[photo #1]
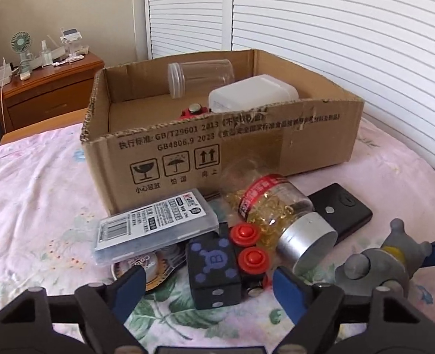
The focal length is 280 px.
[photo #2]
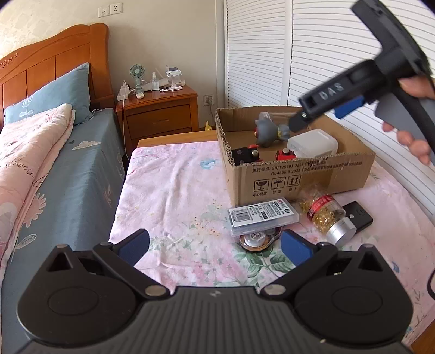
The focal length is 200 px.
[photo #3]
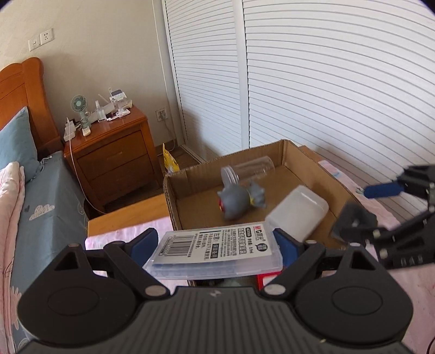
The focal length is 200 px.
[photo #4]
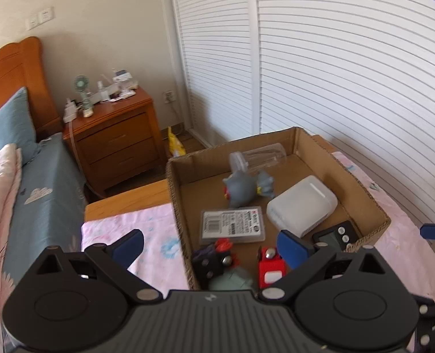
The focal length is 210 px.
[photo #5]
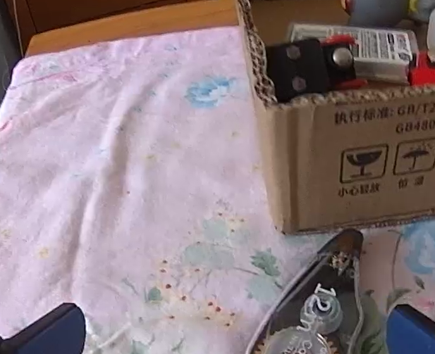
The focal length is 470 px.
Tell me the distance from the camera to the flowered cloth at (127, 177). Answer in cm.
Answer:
As far as I can tell, the flowered cloth at (127, 177) is 26 centimeters from the camera.
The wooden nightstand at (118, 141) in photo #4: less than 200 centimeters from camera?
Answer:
Yes.
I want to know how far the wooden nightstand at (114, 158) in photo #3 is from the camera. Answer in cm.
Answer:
The wooden nightstand at (114, 158) in photo #3 sits 96 centimeters from the camera.
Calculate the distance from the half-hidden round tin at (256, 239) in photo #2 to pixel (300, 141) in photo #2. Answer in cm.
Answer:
The half-hidden round tin at (256, 239) in photo #2 and pixel (300, 141) in photo #2 sit about 20 centimeters from each other.
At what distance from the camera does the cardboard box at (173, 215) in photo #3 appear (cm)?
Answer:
The depth of the cardboard box at (173, 215) in photo #3 is 27 centimeters.
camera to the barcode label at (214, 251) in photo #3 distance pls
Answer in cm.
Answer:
The range from the camera to the barcode label at (214, 251) in photo #3 is 12 centimeters.
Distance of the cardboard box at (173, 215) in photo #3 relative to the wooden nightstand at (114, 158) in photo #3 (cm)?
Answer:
In the real scene, the wooden nightstand at (114, 158) in photo #3 and the cardboard box at (173, 215) in photo #3 are separated by 85 centimeters, point to point.
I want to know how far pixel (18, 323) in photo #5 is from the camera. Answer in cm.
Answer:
Along the camera's viewing axis, pixel (18, 323) in photo #5 is 20 centimeters out.
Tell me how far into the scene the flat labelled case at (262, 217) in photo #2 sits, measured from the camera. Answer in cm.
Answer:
As far as I can tell, the flat labelled case at (262, 217) in photo #2 is 24 centimeters from the camera.
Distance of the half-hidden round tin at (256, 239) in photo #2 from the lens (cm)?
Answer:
Relative to the camera, the half-hidden round tin at (256, 239) in photo #2 sits at a depth of 23 centimeters.
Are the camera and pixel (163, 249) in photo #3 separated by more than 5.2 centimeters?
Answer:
Yes.
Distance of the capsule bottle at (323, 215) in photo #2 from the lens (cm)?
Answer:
The capsule bottle at (323, 215) in photo #2 sits 22 centimeters from the camera.
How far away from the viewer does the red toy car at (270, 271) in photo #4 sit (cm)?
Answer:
The red toy car at (270, 271) in photo #4 appears at a camera distance of 20 centimeters.
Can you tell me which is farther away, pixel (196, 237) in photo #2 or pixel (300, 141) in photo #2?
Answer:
Of pixel (196, 237) in photo #2 and pixel (300, 141) in photo #2, the one sitting further away is pixel (300, 141) in photo #2.
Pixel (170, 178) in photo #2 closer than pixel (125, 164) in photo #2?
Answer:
Yes.
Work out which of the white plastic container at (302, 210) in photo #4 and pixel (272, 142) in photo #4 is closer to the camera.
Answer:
Comparing how far the white plastic container at (302, 210) in photo #4 and pixel (272, 142) in photo #4 are from the camera, the nearer is the white plastic container at (302, 210) in photo #4.
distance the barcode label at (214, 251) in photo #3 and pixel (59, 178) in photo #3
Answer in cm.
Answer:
The Euclidean distance from the barcode label at (214, 251) in photo #3 to pixel (59, 178) in photo #3 measures 87 centimeters.
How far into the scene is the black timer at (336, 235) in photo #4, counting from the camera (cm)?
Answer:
The estimated depth of the black timer at (336, 235) in photo #4 from the camera is 25 centimeters.
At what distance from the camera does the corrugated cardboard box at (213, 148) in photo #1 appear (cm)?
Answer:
The corrugated cardboard box at (213, 148) in photo #1 appears at a camera distance of 21 centimeters.
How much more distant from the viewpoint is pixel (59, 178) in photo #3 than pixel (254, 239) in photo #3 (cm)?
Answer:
Subtracting the depth of pixel (254, 239) in photo #3 from that of pixel (59, 178) in photo #3 gives 55 centimeters.
